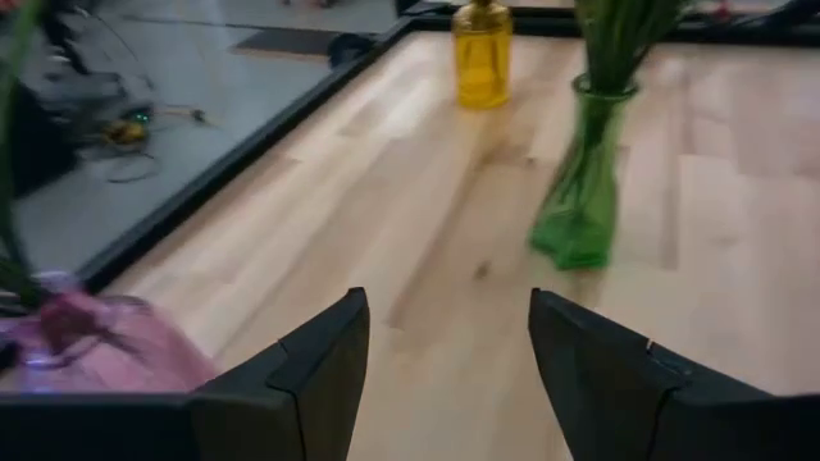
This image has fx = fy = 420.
| sideways move to the yellow vase at pixel (482, 23) (inches; use signs: + is right) | 2.4 |
| the ribbed pink vase at pixel (100, 346) offset from gripper (L/R) (inches; positive means right) | -5.4 |
| gripper tip distance to the green vase at pixel (573, 231) (inches) | 7.9 |
| fingertip plane to the ribbed pink vase at pixel (100, 346) (inches) | 1.8 |
